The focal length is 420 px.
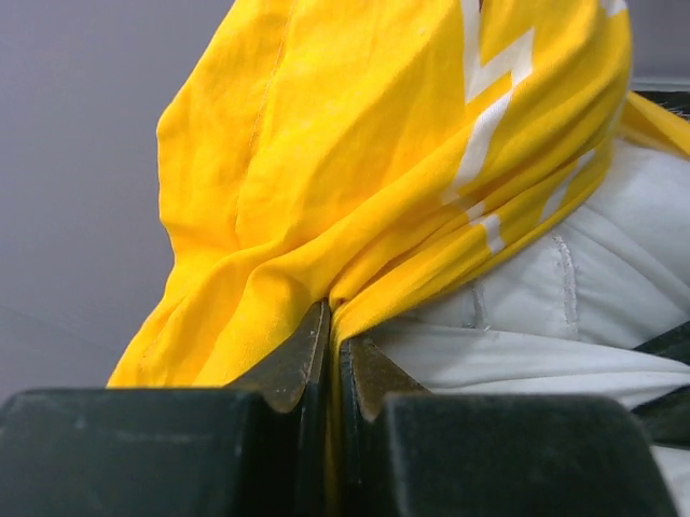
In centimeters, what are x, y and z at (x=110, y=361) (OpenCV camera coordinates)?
(-30.5, 13.5, 56.3)

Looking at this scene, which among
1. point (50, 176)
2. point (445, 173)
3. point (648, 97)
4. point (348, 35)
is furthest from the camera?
point (648, 97)

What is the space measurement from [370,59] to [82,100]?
1.449ft

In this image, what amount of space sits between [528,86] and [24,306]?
21.64 inches

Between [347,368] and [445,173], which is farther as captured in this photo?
[445,173]

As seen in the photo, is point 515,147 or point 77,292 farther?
point 77,292

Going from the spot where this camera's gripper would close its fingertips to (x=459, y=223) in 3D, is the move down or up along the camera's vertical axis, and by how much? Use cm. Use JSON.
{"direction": "up", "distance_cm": 3.1}

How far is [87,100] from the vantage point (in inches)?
18.06

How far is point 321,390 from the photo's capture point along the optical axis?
0.272 ft

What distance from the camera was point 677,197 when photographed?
0.492ft

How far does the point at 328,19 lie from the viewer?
0.150 m

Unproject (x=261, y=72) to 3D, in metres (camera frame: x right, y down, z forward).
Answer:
(-0.029, -0.071, 0.158)

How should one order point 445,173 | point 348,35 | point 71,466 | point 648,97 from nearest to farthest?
point 71,466
point 445,173
point 348,35
point 648,97

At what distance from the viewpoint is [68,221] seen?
1.574 ft

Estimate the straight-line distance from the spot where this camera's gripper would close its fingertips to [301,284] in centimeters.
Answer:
2.5

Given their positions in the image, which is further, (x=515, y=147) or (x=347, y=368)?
(x=515, y=147)

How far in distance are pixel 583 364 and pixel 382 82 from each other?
0.115 meters

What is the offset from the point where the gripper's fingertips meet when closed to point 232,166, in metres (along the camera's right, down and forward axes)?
(-0.037, -0.054, 0.008)

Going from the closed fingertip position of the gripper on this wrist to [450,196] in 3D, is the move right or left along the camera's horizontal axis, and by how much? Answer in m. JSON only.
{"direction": "right", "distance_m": 0.036}

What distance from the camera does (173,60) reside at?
1.664 feet

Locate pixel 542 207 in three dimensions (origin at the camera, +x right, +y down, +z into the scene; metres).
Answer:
(0.069, -0.018, 0.141)

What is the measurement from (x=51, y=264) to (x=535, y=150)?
0.526 m

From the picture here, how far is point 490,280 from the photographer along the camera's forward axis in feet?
0.481

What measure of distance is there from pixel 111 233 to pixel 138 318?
0.126m

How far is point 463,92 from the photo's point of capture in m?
0.133

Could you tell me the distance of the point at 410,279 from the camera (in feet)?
0.411
